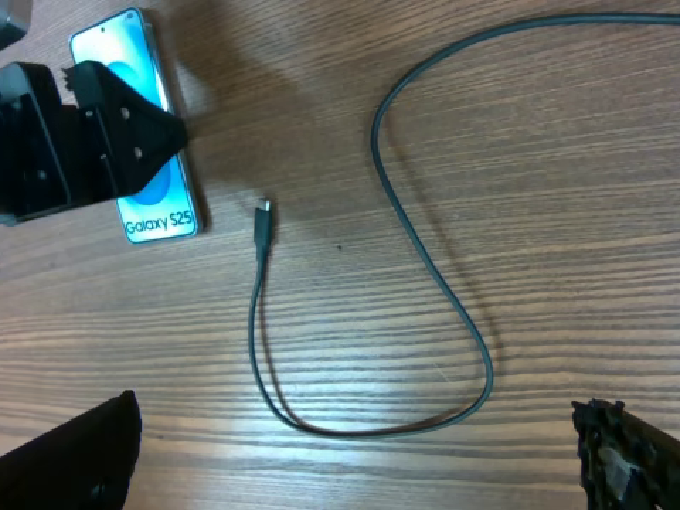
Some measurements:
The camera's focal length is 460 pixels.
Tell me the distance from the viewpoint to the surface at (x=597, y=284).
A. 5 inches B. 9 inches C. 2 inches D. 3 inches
B
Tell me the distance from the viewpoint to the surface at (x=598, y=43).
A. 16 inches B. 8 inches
B
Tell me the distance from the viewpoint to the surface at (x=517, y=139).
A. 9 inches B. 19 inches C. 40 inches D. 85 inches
A
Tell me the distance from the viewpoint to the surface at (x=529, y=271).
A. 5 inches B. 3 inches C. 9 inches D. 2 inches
C
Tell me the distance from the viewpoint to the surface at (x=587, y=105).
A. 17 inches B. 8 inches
B
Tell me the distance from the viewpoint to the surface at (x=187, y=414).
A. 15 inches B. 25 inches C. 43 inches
A
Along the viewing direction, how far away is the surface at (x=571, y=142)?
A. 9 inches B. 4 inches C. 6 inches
A
